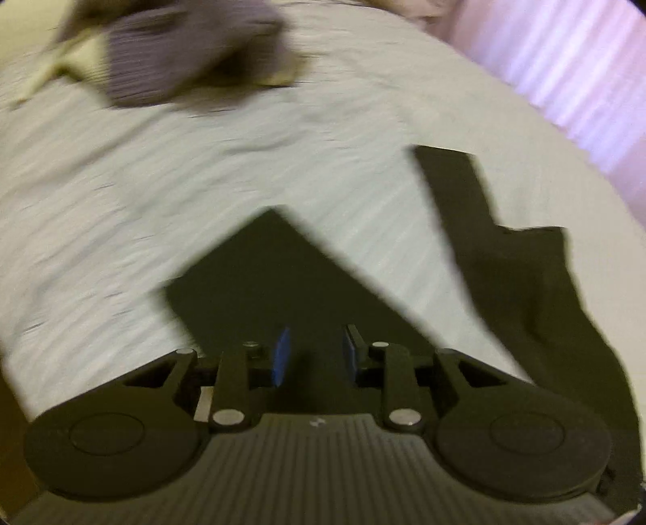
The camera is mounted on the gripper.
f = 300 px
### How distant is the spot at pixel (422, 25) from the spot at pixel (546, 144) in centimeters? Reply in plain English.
Straight-line distance, the spot at pixel (546, 144) to the spot at pixel (422, 25): 91.1 cm.

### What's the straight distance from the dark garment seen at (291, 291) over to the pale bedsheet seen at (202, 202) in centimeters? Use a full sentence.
Taking depth into account, the dark garment seen at (291, 291) and the pale bedsheet seen at (202, 202) are 12.5 cm apart.

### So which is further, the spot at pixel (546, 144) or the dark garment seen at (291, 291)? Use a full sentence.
From the camera's viewpoint, the farther of the spot at pixel (546, 144) and the dark garment seen at (291, 291) is the spot at pixel (546, 144).

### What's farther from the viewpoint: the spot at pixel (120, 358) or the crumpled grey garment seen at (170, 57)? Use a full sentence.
Looking at the spot at pixel (120, 358) and the crumpled grey garment seen at (170, 57), the one further back is the crumpled grey garment seen at (170, 57).

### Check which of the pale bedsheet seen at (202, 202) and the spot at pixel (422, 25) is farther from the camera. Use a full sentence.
When the pale bedsheet seen at (202, 202) and the spot at pixel (422, 25) are compared by camera distance, the farther is the spot at pixel (422, 25).

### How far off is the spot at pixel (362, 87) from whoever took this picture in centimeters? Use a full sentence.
From where the picture was taken, the spot at pixel (362, 87) is about 49.3 cm away.

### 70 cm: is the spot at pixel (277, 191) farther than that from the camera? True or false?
False

